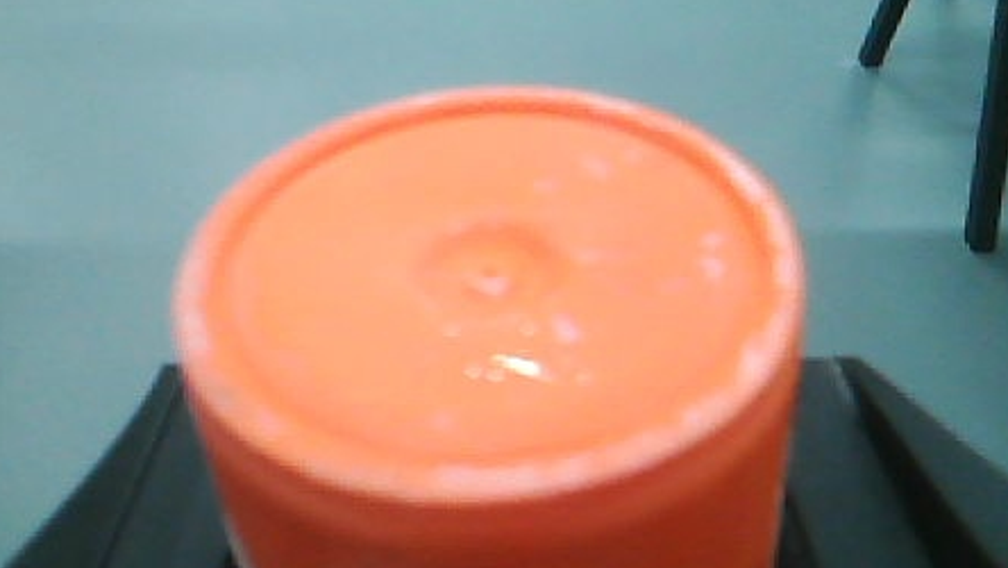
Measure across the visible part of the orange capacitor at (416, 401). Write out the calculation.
Physical size ≈ 4.2 cm
Edge pixels: (189, 401), (795, 401)
Size in the image = 795 - 189 = 606 px
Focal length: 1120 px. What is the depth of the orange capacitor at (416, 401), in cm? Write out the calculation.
Distance = focal length * physical size / size in the image = 1120 * 4.2 / 606 = 7.8 cm
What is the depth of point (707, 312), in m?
0.079
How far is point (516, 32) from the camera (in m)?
2.214
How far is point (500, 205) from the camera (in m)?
0.091
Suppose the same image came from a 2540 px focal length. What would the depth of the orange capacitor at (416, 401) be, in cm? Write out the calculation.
Distance = focal length * physical size / size in the image = 2540 * 4.2 / 606 = 17.6 cm
